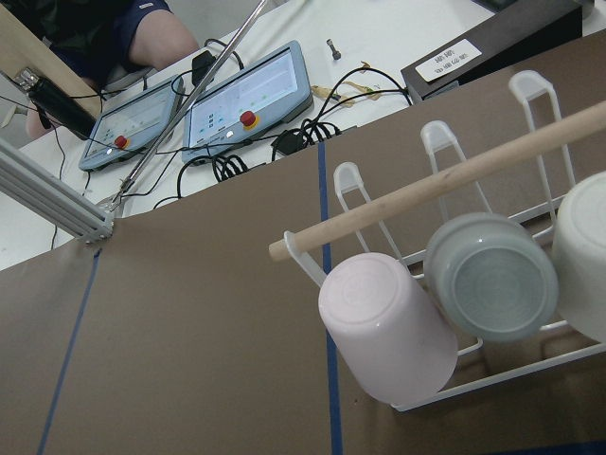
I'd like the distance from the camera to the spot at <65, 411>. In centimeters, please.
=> Its depth is about 54.8 centimeters.
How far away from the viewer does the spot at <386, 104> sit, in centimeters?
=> I'd estimate 73.2 centimeters.
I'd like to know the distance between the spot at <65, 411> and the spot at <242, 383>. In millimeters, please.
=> Best guess: 266 millimeters.
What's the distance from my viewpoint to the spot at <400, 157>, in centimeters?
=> Around 51.3 centimeters.
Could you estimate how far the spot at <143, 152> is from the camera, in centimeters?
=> Somewhere near 103.1 centimeters.
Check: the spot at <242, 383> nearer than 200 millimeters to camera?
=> Nope
